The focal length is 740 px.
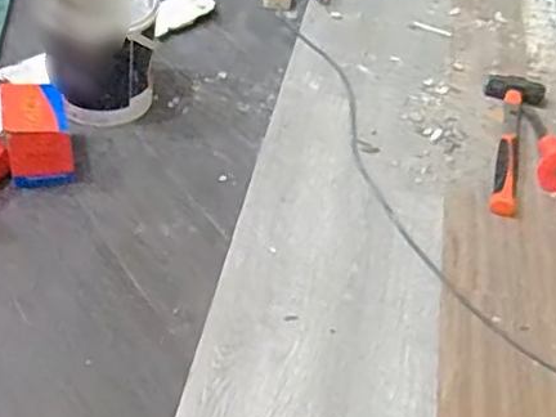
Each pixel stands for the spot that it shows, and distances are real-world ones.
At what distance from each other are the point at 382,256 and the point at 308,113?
13.27 inches

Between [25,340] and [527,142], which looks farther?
[527,142]

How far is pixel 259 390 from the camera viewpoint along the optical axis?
35.60 inches

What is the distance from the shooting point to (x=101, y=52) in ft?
3.83

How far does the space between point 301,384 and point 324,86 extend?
2.059 ft

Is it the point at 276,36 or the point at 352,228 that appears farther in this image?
the point at 276,36

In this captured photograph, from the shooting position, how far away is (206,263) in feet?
3.42

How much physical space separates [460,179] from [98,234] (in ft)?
1.90

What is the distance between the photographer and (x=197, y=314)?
97.9 cm

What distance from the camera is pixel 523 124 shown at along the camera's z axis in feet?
4.34

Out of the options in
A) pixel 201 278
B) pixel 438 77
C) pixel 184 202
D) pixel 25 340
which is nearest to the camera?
pixel 25 340

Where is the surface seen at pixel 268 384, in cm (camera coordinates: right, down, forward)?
(-1.2, 21.5, 91.2)

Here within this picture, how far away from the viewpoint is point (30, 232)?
104.9 centimetres

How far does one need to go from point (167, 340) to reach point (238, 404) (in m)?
0.13

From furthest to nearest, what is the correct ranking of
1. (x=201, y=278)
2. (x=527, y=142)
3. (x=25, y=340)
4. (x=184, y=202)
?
1. (x=527, y=142)
2. (x=184, y=202)
3. (x=201, y=278)
4. (x=25, y=340)

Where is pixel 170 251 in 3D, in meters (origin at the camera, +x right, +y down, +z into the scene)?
(-0.153, 0.061, 1.053)

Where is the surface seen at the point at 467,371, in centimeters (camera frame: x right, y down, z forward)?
(24.0, 20.6, 96.2)

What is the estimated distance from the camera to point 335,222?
44.37 inches

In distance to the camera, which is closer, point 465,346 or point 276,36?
point 465,346

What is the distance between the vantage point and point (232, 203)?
1135 millimetres

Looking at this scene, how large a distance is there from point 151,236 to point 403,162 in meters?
0.44

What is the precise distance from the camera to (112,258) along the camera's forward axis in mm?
1036

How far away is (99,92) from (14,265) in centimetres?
33.3
